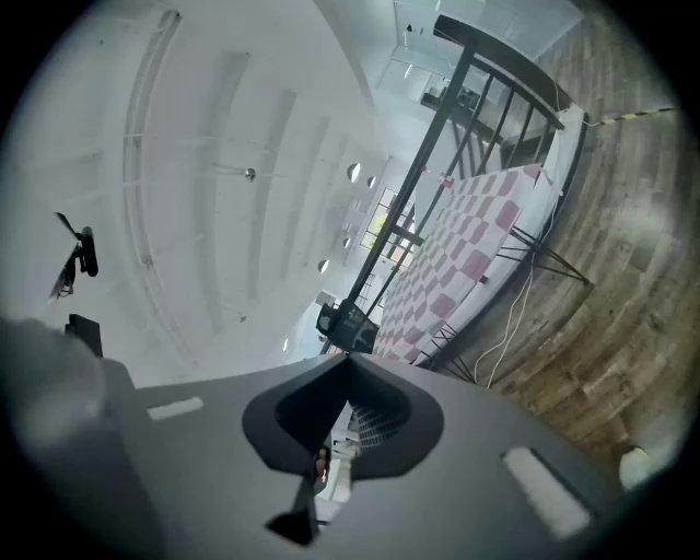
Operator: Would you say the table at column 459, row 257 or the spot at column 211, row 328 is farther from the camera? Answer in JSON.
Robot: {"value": "spot at column 211, row 328"}
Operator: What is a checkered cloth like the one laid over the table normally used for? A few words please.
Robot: covering a table
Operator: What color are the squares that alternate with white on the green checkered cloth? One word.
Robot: Pink
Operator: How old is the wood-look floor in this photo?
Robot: I can't tell the floor's age from a photo.
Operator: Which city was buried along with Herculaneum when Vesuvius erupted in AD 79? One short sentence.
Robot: Pompeii was buried in that eruption.
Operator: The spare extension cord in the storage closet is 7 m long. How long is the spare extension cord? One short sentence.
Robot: The spare extension cord is 7 m long.
